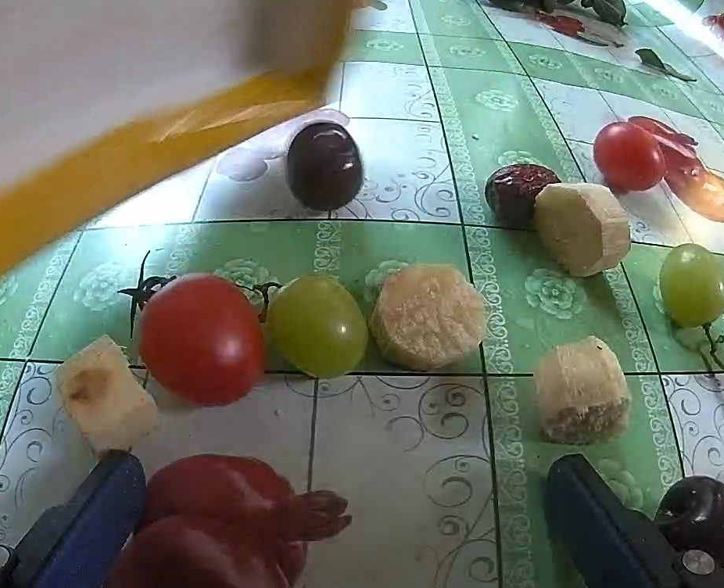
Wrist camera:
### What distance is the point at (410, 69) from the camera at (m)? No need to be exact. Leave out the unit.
0.25

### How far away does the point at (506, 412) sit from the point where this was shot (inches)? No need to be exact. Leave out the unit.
5

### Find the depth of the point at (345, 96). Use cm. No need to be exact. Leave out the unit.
22

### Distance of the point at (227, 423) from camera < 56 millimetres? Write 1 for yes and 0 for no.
0

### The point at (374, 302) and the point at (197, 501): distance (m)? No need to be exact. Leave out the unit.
0.08

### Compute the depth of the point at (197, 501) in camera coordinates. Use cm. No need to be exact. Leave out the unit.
10

